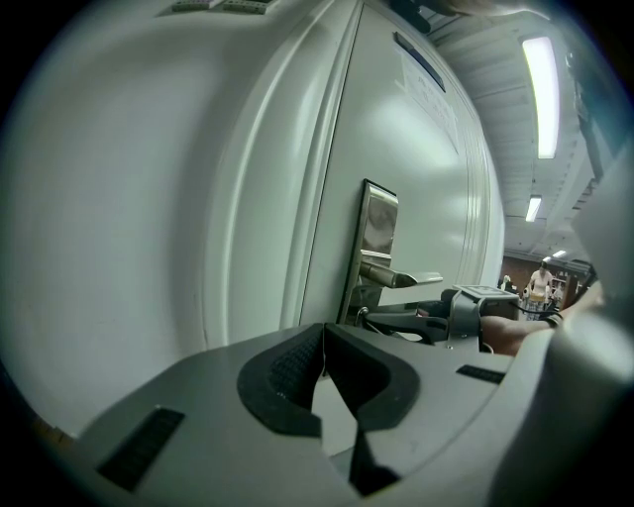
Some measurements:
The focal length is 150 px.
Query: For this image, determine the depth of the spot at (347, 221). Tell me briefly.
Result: Estimated at 195 mm.
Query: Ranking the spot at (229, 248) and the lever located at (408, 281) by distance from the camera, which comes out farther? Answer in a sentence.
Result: The more distant is the lever located at (408, 281).
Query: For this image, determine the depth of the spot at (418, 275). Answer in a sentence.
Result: Its depth is about 178 mm.
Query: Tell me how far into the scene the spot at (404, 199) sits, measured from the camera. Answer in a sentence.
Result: I'd estimate 239 mm.
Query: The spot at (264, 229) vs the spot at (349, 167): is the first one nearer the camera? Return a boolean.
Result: True
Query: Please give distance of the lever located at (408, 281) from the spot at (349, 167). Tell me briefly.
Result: approx 168 mm
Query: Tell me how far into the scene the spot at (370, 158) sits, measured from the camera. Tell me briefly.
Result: Approximately 197 mm.
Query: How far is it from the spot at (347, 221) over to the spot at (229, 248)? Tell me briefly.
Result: Straight line: 143 mm.
